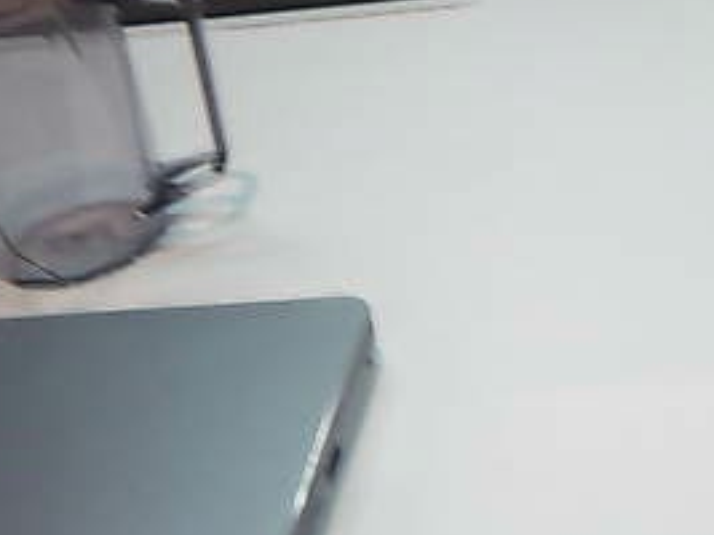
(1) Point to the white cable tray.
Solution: Not visible
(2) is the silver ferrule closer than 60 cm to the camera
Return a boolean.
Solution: Can't see any silver ferrule
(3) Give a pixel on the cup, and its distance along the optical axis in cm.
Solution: <33, 119>, 44.4 cm
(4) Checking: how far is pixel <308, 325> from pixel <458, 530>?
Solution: ~8.8 cm
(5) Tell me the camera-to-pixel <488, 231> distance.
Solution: ~43.8 cm
